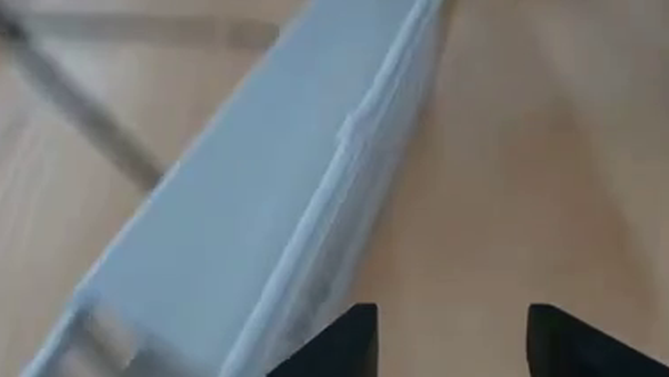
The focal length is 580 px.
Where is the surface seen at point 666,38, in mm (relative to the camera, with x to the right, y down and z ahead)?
(177, -81, 292)

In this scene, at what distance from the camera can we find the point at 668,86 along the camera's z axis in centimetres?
26.3

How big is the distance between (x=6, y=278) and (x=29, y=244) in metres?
0.017

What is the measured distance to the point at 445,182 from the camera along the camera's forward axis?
9.27 inches

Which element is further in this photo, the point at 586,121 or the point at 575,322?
the point at 586,121

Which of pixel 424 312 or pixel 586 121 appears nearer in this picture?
pixel 424 312

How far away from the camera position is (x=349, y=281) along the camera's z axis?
0.204 meters

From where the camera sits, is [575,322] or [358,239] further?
[358,239]

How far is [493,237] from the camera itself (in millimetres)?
211

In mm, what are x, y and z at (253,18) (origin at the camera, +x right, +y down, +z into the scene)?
(-46, -100, 358)

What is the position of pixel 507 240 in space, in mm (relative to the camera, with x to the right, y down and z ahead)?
(65, 20, 208)

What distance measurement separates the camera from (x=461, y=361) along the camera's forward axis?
17.5 cm

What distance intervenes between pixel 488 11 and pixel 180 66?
0.575 ft

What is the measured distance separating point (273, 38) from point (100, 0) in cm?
13.4

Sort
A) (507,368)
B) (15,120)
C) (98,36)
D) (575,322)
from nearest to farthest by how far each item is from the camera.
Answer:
1. (575,322)
2. (507,368)
3. (15,120)
4. (98,36)

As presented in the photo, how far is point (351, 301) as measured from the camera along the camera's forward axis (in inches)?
7.82

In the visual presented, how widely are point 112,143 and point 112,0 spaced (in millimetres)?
155

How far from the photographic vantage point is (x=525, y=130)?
252 mm

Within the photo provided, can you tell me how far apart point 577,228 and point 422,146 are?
0.077m

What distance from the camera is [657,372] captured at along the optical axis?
69 millimetres

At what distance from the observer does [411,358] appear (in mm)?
179

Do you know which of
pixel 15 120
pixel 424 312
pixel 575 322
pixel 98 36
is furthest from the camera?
pixel 98 36

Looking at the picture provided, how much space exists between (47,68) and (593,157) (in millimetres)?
291
